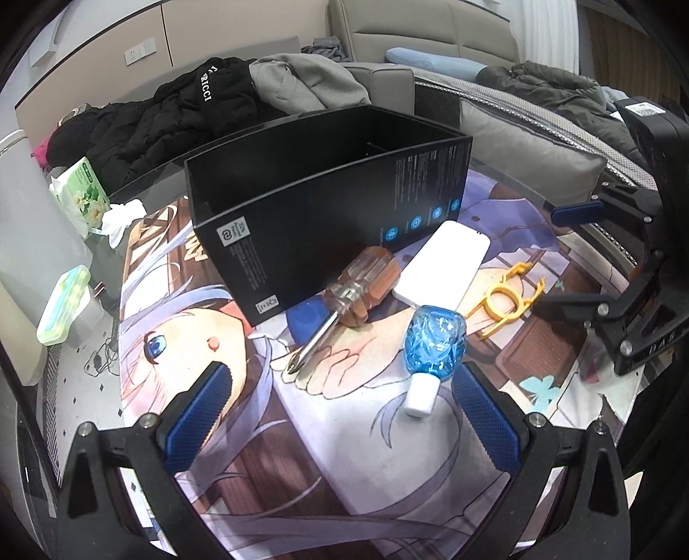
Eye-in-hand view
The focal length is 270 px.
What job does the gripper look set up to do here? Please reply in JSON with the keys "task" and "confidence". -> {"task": "picking up small items from the table, possibly to put them in a container", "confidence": "medium"}
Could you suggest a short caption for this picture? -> Gripper facing a cluttered living room table
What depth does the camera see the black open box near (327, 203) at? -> 12.3 centimetres
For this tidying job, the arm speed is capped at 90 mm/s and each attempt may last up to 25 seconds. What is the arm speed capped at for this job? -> 90 mm/s
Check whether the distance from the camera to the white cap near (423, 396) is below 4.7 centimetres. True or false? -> False
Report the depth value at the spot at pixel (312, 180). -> 11.0 centimetres
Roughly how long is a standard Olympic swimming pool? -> 50 metres
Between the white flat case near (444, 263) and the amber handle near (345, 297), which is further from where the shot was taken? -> The white flat case
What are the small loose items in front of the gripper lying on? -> They are lying on a mat printed with an anime-style picture.
